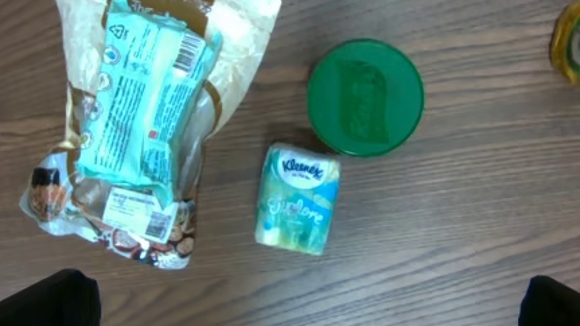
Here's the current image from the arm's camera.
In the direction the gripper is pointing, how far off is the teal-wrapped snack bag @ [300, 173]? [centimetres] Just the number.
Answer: 20.0
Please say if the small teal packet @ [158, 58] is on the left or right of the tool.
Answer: left
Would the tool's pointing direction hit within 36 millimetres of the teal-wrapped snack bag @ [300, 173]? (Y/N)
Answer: N.
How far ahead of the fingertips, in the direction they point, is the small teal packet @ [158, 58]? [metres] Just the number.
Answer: 0.216
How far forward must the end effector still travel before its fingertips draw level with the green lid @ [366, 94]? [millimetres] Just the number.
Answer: 157
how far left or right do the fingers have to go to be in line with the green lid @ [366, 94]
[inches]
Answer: 1.4 to the right
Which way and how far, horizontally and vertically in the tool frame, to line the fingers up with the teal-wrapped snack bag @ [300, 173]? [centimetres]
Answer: 0.2 to the left / 8.6 down
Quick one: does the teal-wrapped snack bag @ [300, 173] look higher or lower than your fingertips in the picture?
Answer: Higher.
